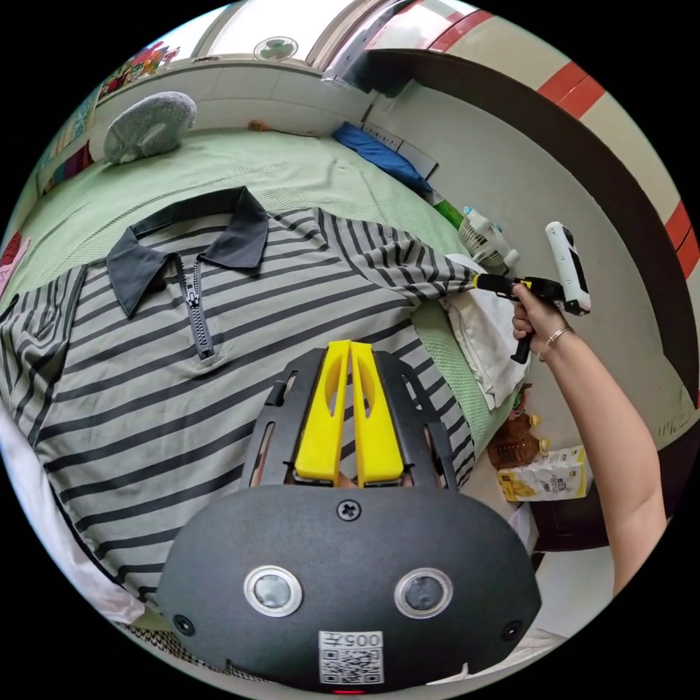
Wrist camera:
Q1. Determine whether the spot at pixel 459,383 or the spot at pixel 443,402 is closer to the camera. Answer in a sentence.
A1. In this photo, of the spot at pixel 459,383 and the spot at pixel 443,402, the one closer to the camera is the spot at pixel 443,402.

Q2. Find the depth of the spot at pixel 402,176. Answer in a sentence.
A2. In camera coordinates, the spot at pixel 402,176 has a depth of 0.842 m.

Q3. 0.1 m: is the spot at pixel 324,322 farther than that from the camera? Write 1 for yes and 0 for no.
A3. 1

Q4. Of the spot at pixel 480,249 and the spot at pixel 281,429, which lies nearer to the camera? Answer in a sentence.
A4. Comparing the spot at pixel 480,249 with the spot at pixel 281,429, the nearer to the camera is the spot at pixel 281,429.

